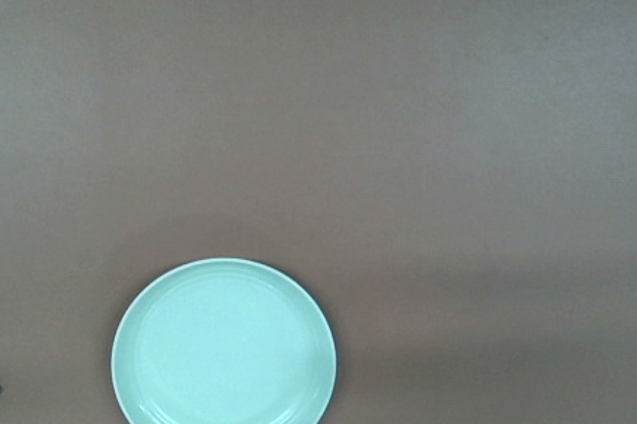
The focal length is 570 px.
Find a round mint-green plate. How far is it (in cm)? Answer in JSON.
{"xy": [223, 355], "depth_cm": 51.5}
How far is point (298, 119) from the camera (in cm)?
47.7
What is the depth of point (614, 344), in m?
0.53
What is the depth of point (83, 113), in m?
0.47
